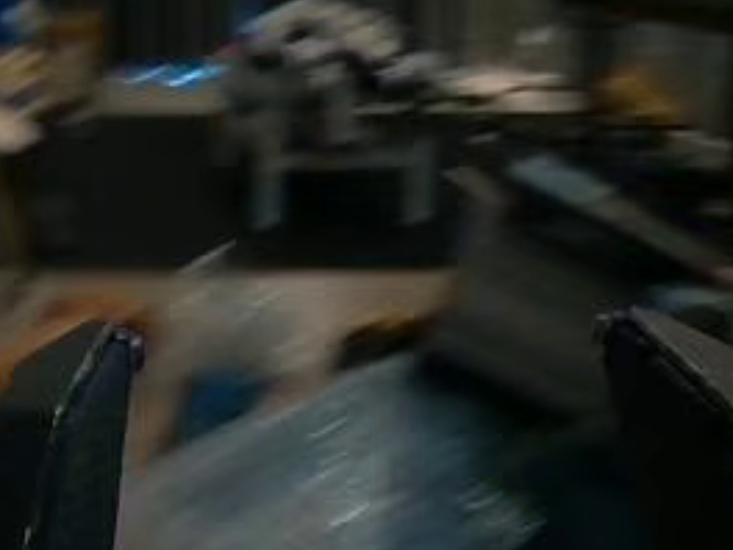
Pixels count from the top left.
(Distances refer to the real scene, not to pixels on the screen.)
| d(the point at (676, 351), the point at (37, 470)) | 52 millimetres |
| the point at (712, 345) camera distance | 98 millimetres |
| the point at (54, 490) range from camera | 80 millimetres |
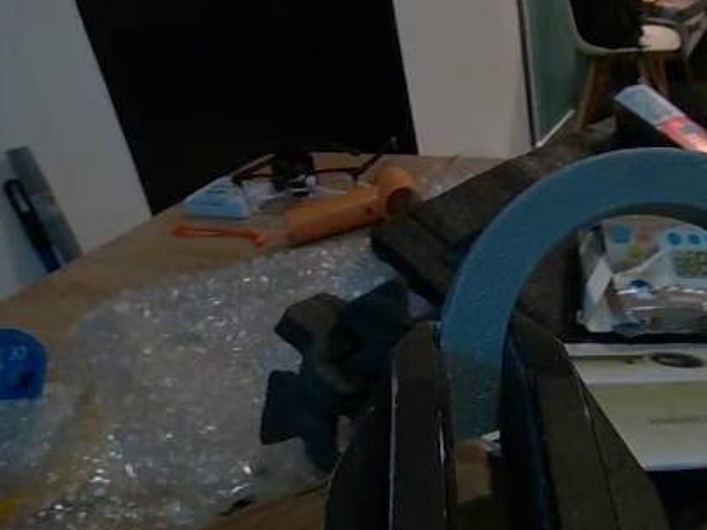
| d(the point at (437, 371), the blue-grey foam arch @ (628, 182)) | 41 millimetres |
| the point at (439, 338) camera distance | 100 millimetres |
| the blue-grey foam arch @ (628, 182) range from camera | 100 millimetres |
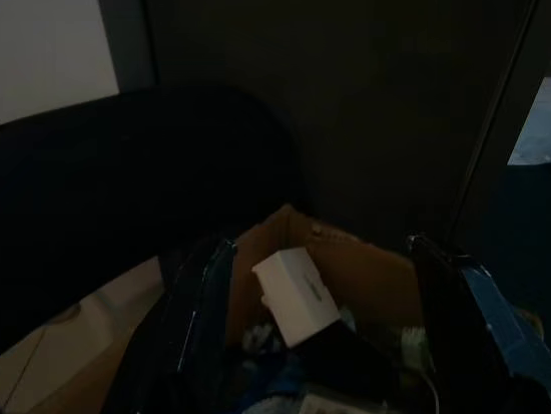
| d(the point at (494, 92), the white carton @ (298, 296)) | 414 millimetres |
| the white carton @ (298, 296) camera distance | 491 millimetres |
| the point at (366, 330) range from camera | 537 millimetres |
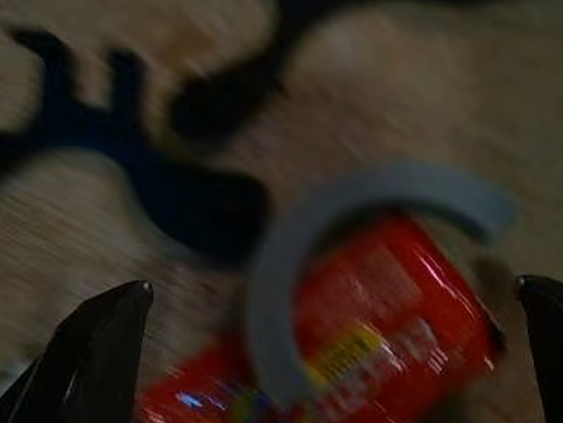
| d(the red candy wrapper @ (335, 365), the point at (483, 92)) | 67 millimetres |
| the point at (401, 177) camera distance | 119 millimetres |
| the red candy wrapper @ (335, 365) range from camera | 107 millimetres |
